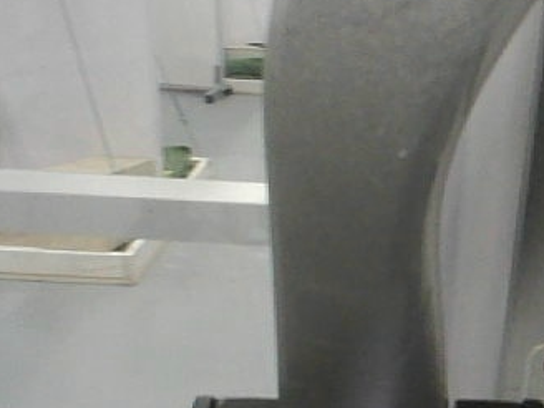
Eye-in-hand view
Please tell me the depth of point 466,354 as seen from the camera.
That's 250 mm.
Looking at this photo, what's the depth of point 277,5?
Looks like 75 mm.
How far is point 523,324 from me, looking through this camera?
About 238 mm from the camera.
